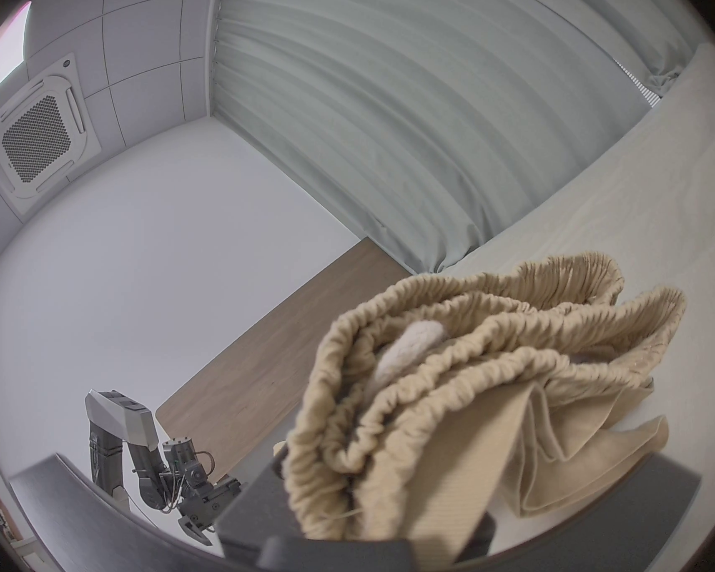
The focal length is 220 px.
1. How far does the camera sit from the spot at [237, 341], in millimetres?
884 millimetres
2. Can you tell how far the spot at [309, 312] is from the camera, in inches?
41.4 inches
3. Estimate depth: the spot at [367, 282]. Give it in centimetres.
123.0 centimetres
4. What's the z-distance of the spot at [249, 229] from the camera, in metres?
1.179 metres
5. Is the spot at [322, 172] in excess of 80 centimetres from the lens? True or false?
True
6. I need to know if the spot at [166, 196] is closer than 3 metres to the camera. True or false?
True
